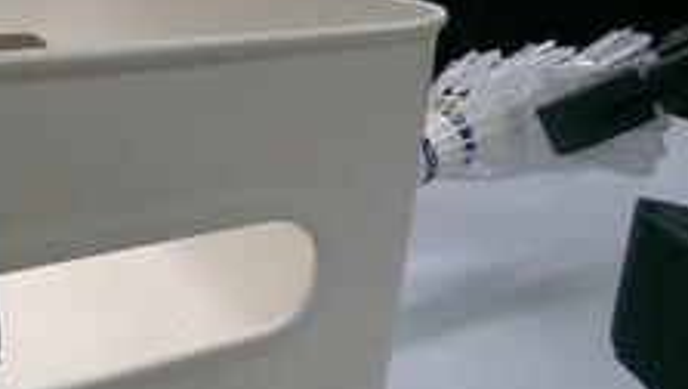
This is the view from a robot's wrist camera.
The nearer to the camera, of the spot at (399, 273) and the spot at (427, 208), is the spot at (399, 273).
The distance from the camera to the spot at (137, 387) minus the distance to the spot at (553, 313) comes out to -0.198 meters.
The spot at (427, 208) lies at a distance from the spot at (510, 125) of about 0.138 meters.
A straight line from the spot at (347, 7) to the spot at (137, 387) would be 0.120 meters long.
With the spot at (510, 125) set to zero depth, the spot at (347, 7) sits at -0.109 meters.
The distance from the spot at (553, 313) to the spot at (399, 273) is 0.177 meters.
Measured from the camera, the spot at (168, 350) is 0.258 meters away.
